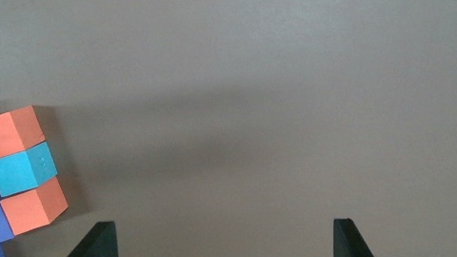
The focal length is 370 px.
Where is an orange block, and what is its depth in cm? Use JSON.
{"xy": [29, 209], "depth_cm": 55.6}
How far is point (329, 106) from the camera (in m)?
0.602
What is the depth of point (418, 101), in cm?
60.2
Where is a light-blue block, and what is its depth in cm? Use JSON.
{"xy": [21, 171], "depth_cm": 55.0}
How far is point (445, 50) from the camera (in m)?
0.591
